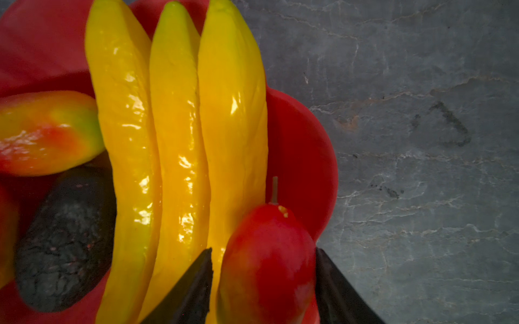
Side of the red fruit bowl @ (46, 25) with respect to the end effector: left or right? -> Looks like left.
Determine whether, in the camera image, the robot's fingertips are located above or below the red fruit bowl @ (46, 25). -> In the camera image, the robot's fingertips are below the red fruit bowl @ (46, 25).
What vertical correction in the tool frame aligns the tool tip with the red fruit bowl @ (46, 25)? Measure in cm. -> Move the gripper 10.3 centimeters up.
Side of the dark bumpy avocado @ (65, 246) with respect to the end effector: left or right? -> Looks like left.
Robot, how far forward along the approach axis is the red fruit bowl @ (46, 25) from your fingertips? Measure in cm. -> About 6.5 centimeters, forward only.
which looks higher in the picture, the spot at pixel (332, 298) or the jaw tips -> The jaw tips are higher in the picture.
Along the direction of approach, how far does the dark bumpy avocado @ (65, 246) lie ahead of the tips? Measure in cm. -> That'd be 1.7 centimeters.
